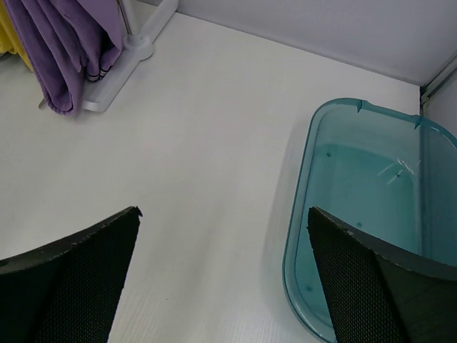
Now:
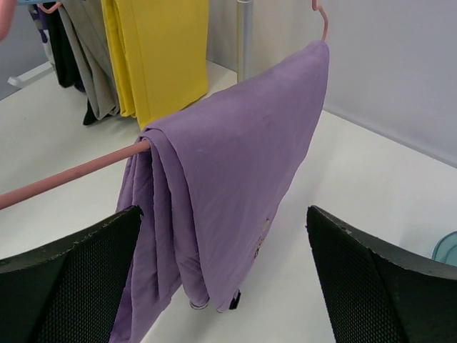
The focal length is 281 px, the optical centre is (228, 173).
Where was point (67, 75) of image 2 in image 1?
out of view
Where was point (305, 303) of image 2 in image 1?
[217, 190]
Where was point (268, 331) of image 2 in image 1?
[187, 219]
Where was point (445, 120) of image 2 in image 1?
[320, 14]
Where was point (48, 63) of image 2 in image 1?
out of view
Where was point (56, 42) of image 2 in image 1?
out of view
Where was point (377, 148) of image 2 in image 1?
[269, 51]
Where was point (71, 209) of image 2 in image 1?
out of view
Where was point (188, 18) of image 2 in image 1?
out of view
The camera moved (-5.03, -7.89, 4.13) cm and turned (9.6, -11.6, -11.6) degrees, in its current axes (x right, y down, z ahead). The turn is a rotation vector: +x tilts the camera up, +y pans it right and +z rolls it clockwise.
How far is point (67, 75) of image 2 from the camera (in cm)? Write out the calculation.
In image 1: out of view, so can't triangulate
Estimated depth ≈ 50.8 cm
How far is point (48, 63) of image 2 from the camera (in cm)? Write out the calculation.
In image 1: out of view, so can't triangulate
Estimated depth ≈ 72.4 cm
